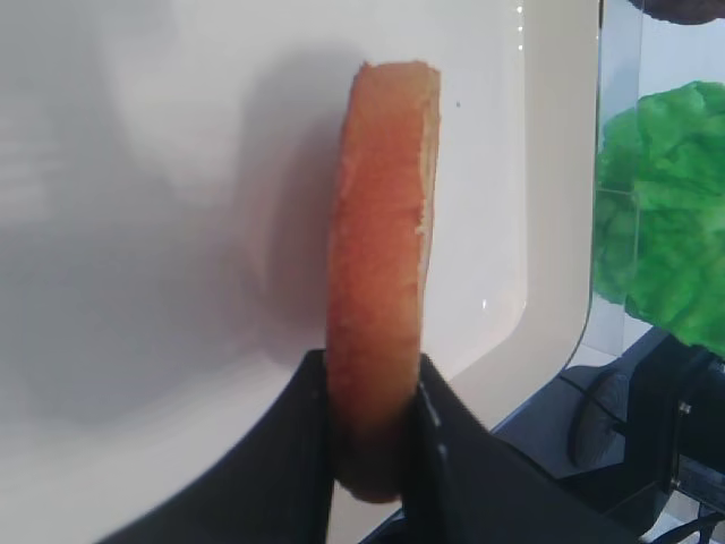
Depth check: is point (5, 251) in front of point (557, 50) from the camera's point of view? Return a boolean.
True

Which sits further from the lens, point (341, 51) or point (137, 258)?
point (341, 51)

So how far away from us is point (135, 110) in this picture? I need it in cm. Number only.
12.3

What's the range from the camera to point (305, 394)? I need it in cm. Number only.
9.5

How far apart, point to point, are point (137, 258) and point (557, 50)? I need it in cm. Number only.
15.7

